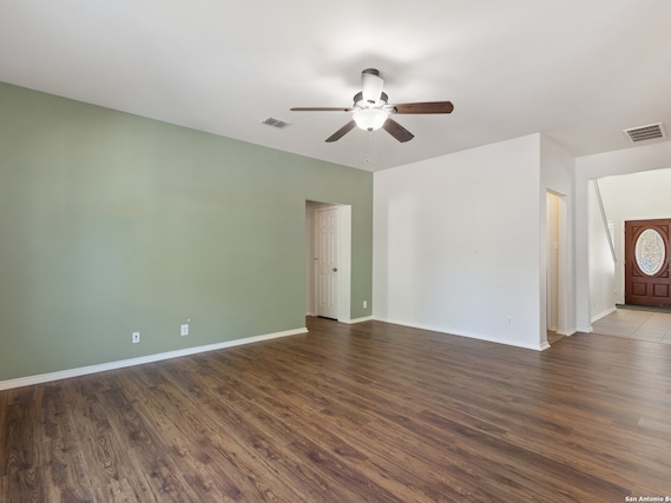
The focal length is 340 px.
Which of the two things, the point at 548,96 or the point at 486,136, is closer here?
the point at 548,96

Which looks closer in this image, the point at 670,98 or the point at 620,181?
the point at 670,98

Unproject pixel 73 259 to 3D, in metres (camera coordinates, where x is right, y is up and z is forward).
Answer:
(-2.66, -0.08, 3.53)

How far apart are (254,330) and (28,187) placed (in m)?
2.89

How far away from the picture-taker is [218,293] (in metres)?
4.50

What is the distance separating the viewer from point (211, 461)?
2076mm

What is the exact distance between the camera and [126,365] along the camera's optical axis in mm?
3808

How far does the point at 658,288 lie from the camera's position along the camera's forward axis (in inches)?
299

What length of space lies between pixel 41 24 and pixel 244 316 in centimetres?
347

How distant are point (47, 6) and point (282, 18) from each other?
4.86ft

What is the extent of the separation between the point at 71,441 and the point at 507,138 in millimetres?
5398

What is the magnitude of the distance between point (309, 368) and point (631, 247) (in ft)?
29.3

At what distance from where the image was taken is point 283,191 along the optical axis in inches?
203

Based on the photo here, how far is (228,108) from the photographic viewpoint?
3.70 m

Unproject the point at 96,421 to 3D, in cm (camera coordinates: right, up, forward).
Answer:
(-179, -127, 260)

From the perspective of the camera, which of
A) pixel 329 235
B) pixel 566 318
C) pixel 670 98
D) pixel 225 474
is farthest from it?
pixel 329 235

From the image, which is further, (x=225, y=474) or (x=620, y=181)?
(x=620, y=181)

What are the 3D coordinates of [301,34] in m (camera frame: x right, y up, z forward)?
(-0.24, 1.56, 2.42)

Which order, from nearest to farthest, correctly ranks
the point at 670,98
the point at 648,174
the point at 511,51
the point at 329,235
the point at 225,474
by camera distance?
the point at 225,474 → the point at 511,51 → the point at 670,98 → the point at 329,235 → the point at 648,174

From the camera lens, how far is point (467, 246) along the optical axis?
5034mm

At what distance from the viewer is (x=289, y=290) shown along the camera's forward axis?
17.1 ft

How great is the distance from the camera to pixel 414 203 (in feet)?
18.9

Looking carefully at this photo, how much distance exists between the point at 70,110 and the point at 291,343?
3.64 m
